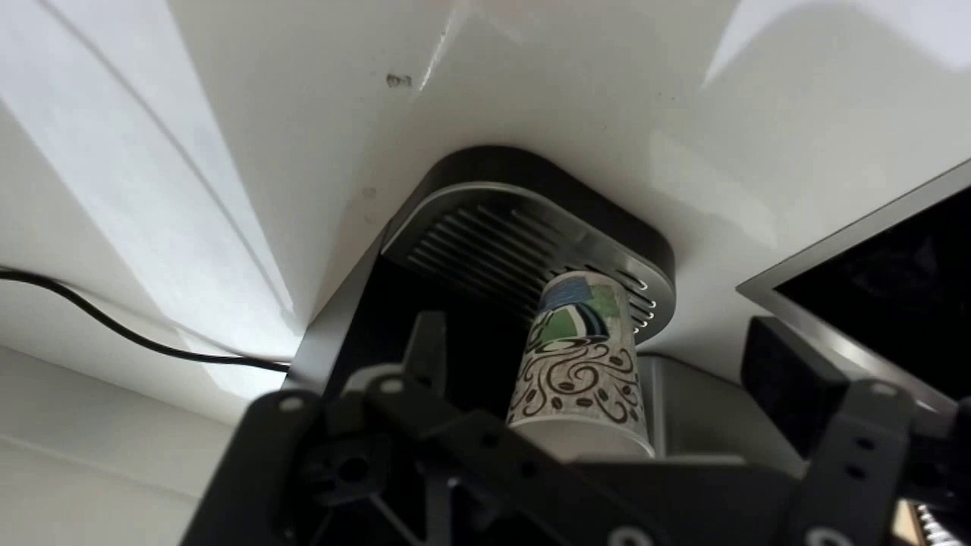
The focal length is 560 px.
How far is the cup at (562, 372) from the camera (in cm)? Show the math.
Actual span ≈ 7.1 cm
Endpoints: (516, 380), (636, 360)
Span in the image = √((636 - 516)² + (380 - 360)²) = 122 px
Depth = focal length · actual span / span in the image = 560 · 7.1 / 122 = 32.6 cm
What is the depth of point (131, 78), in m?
0.36
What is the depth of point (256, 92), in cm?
34.9
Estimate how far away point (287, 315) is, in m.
0.56
